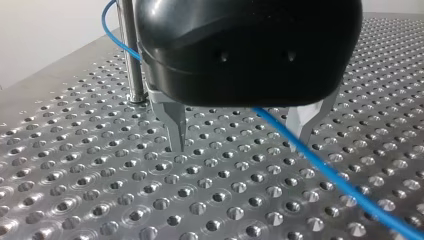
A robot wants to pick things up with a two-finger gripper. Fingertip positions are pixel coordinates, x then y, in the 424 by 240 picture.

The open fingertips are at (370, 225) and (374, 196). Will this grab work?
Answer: No

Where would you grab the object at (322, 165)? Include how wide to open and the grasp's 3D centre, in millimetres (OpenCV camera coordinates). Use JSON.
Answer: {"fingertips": [[316, 224], [337, 159]], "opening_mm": 58, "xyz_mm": [62, 32, 165]}

